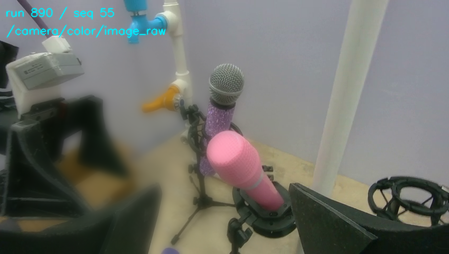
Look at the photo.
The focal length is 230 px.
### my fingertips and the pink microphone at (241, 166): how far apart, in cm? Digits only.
6.1

